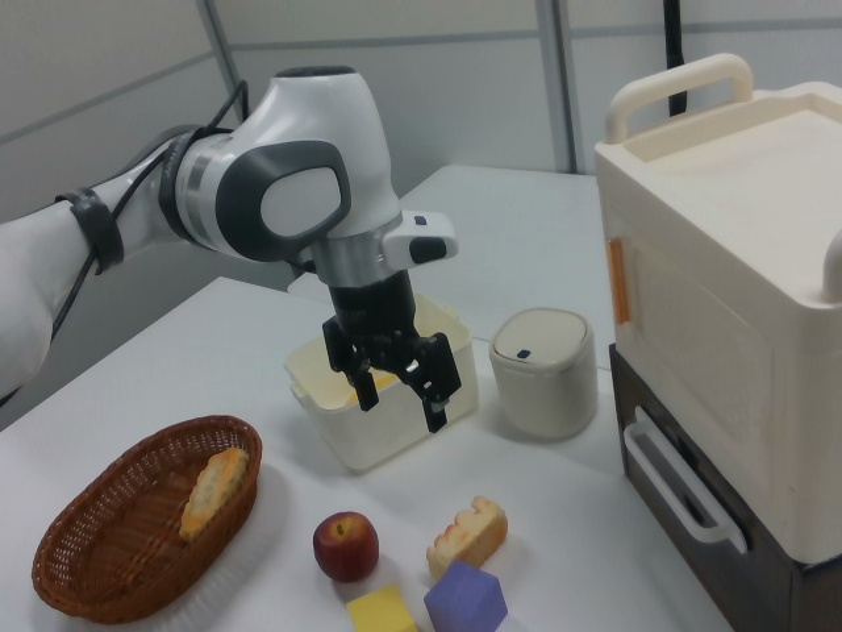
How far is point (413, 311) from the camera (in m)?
0.74
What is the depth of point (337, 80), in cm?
62.2
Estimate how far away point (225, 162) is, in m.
0.59
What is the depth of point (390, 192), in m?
0.69
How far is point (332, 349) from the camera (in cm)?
80.6
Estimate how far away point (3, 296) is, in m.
0.48
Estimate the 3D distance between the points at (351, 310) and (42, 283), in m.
0.26
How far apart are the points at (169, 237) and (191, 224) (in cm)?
6.0
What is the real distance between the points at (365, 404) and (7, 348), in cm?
39.7
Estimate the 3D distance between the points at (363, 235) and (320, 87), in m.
0.12
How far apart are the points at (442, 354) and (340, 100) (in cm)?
24.1
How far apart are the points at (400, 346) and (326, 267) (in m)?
0.10
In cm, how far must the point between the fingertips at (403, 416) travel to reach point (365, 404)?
4.5
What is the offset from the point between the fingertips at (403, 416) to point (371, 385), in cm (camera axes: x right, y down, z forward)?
-3.3, -3.0, 2.1
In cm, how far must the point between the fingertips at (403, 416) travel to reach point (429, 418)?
5.3
